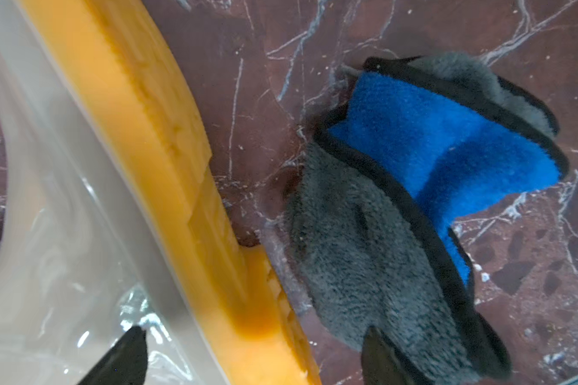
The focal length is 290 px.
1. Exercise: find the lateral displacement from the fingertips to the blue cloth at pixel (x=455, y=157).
right: 3.5 inches
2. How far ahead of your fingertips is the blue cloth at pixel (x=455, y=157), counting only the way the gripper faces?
2.2 inches
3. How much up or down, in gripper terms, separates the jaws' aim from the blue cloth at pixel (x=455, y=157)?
up: 1.5 inches
